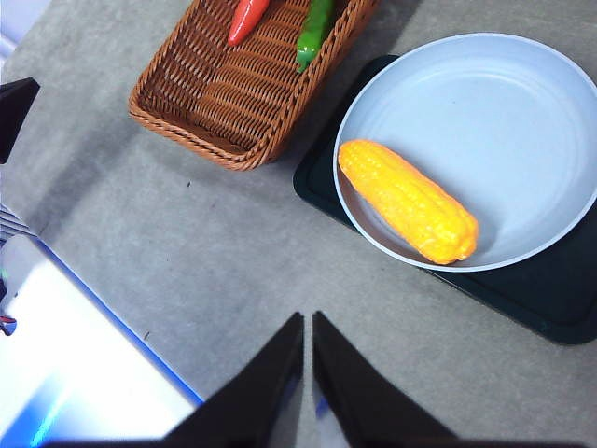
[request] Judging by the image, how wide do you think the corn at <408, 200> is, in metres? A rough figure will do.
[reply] About 0.05 m
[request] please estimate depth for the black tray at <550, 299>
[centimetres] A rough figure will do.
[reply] About 29 cm
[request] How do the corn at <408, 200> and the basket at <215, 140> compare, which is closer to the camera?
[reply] The corn
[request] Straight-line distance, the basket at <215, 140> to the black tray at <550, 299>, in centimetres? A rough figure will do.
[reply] About 31 cm
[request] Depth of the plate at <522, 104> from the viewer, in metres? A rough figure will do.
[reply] About 0.34 m
